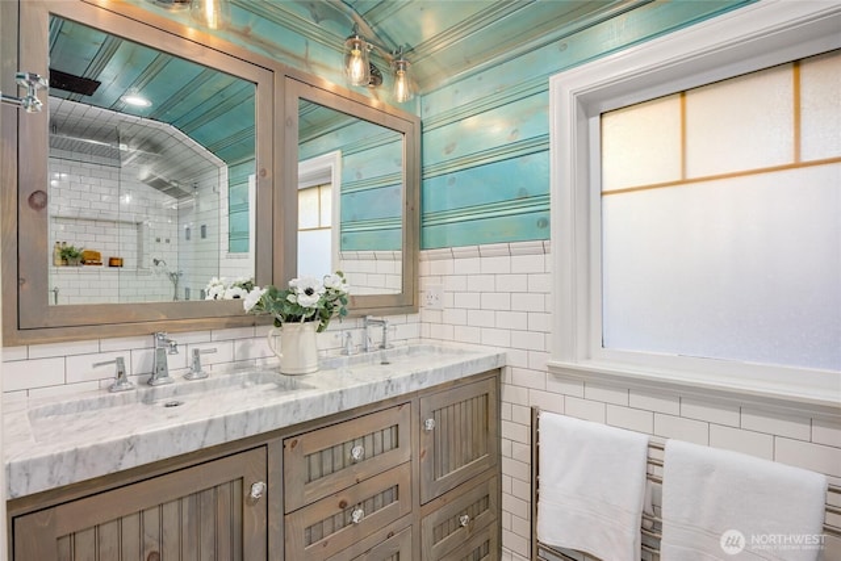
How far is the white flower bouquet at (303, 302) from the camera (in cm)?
154.7
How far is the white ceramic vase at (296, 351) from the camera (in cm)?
153.6
